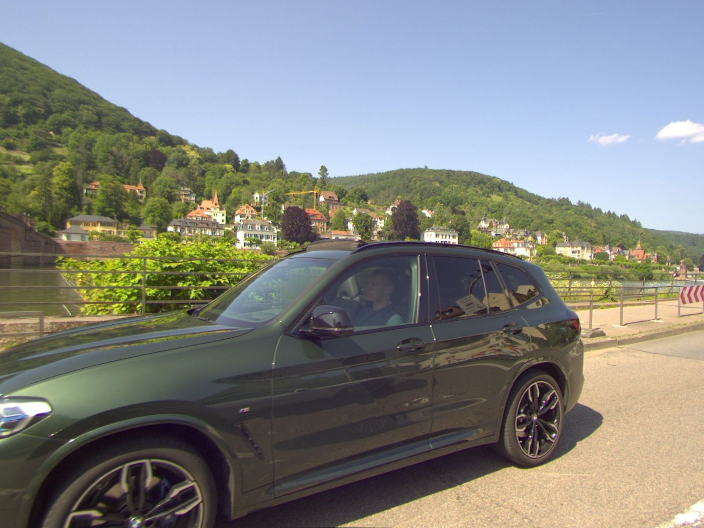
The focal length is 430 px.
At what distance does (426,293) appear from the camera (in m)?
3.21

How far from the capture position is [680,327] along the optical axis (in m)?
10.6

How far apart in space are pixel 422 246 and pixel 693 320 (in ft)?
40.3

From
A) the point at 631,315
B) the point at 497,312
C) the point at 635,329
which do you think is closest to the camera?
the point at 497,312

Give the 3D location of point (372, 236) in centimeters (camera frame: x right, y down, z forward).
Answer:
(15, -20, 323)

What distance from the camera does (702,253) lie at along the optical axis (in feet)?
70.4

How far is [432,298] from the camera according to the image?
291 centimetres

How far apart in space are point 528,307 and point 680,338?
314 inches

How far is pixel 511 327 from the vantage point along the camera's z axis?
334 cm

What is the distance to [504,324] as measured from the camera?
3331mm

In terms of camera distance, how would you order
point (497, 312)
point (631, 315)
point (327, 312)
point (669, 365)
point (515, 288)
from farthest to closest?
1. point (631, 315)
2. point (669, 365)
3. point (515, 288)
4. point (497, 312)
5. point (327, 312)

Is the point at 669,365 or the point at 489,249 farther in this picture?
the point at 669,365

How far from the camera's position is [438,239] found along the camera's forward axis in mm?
3472

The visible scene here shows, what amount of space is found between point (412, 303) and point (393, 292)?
0.63 feet

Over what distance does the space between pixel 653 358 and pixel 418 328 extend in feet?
20.5

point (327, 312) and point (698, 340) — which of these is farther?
point (698, 340)

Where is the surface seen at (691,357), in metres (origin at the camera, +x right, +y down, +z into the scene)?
(5.69, 1.50, 7.35)

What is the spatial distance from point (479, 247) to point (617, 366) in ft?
15.3

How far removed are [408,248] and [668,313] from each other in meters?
12.4

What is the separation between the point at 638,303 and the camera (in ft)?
47.2

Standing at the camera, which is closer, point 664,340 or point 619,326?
point 664,340

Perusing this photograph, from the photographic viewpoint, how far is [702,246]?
842 inches

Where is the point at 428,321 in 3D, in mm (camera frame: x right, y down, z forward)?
(518, 379, 2965)
